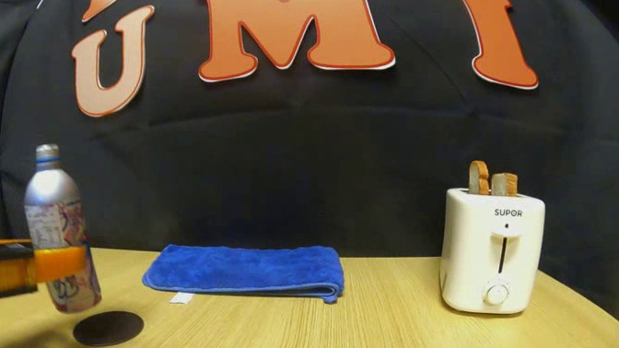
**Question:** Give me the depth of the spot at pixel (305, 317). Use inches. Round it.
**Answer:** 12 inches

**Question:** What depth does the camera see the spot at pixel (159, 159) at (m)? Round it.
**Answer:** 0.57 metres

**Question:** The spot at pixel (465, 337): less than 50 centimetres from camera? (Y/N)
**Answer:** Y

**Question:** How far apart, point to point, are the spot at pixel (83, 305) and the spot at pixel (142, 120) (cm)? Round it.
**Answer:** 49 centimetres

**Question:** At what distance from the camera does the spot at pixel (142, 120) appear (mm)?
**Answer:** 563 millimetres

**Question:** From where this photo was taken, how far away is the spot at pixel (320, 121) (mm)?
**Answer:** 518 millimetres

